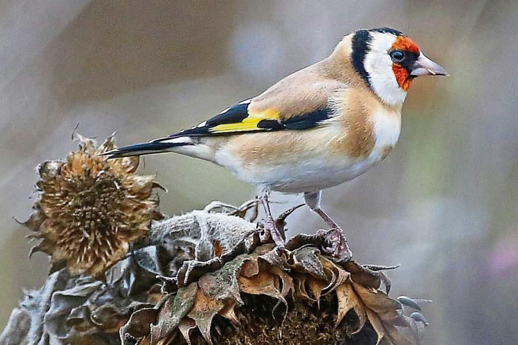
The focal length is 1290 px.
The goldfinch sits 43.7 cm from the camera.
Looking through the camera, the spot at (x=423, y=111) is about 55.4 cm away.
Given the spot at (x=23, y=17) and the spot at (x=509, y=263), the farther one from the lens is the spot at (x=23, y=17).
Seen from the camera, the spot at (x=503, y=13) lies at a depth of 54.9 cm.
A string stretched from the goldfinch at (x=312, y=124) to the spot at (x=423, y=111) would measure 12.9 cm.
